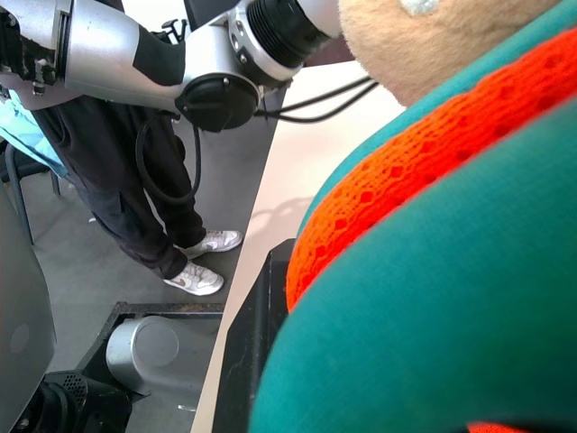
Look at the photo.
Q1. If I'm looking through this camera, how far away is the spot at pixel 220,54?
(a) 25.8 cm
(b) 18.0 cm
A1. (a) 25.8 cm

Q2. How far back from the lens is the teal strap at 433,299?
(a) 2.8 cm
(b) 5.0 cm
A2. (b) 5.0 cm

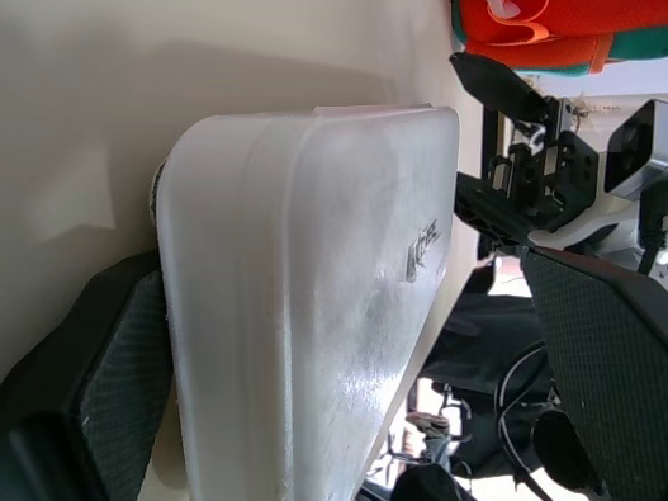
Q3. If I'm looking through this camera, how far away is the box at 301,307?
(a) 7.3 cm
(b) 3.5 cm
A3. (a) 7.3 cm

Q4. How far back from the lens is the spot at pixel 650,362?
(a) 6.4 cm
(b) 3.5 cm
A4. (a) 6.4 cm

